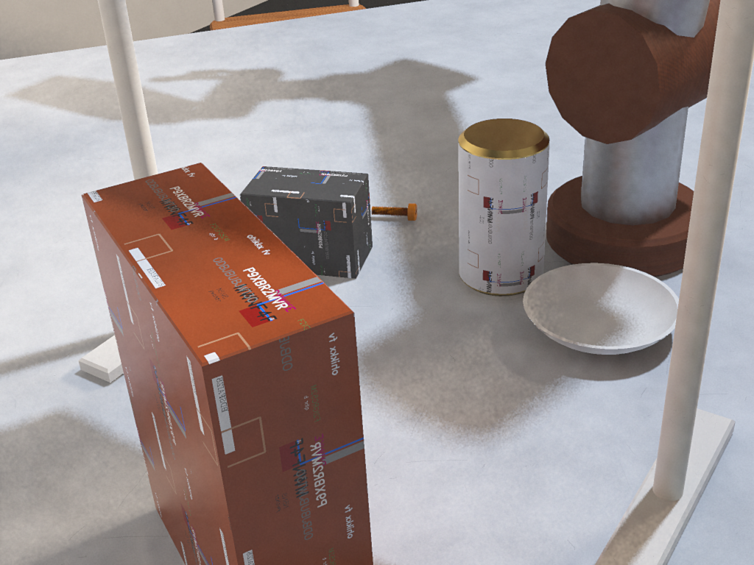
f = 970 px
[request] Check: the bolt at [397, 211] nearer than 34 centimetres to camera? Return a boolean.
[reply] False
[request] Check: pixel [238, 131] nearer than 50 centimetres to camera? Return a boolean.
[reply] False
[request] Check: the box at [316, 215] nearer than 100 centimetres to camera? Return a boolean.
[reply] True
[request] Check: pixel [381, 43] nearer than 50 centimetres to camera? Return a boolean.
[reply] False
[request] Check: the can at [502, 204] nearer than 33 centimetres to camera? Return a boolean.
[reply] False
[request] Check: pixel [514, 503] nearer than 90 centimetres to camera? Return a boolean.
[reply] True
